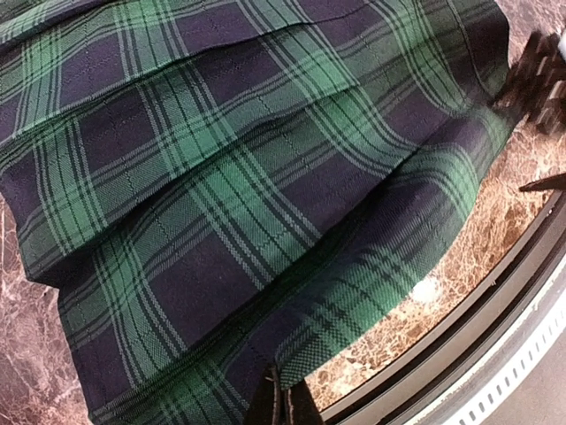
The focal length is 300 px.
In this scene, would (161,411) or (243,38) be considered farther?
(243,38)

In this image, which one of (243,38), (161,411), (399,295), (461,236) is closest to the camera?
(399,295)

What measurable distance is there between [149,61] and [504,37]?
26.0cm

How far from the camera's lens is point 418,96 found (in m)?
0.17

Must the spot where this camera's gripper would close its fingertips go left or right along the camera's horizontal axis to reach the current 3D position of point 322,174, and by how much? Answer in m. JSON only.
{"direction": "right", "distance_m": 0.023}

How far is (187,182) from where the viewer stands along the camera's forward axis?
15.9cm

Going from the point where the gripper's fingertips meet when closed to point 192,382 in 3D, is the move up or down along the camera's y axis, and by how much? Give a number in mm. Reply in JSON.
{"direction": "down", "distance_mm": 35}

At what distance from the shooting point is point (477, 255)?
7.37 inches

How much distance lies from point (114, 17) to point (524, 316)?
1.297ft

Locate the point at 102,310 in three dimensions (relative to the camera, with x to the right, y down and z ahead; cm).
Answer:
(-10.5, 5.9, 15.7)

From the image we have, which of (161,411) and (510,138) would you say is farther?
(510,138)

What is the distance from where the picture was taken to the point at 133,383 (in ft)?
0.49

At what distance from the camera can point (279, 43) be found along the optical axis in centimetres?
16.5

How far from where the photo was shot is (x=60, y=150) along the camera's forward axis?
156mm

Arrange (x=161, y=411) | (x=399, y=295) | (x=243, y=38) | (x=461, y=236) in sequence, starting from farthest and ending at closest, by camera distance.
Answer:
(x=461, y=236)
(x=243, y=38)
(x=161, y=411)
(x=399, y=295)

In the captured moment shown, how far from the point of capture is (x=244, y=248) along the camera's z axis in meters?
0.16

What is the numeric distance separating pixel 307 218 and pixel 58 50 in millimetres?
210

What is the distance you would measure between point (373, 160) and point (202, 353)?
140 mm

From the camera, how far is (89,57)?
0.16m

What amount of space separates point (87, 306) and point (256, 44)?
19.3 cm

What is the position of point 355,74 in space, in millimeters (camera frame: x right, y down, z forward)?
(48, -83, 164)

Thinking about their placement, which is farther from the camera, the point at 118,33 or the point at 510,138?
the point at 510,138

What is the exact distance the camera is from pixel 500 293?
0.19 meters

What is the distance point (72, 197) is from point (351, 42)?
19.5 centimetres

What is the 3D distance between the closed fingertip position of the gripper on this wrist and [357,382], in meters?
0.12

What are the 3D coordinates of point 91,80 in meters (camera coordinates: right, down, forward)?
(-0.117, -0.085, 0.156)

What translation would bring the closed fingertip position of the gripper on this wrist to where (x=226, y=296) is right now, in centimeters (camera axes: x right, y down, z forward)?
(-2.8, -1.1, 6.1)
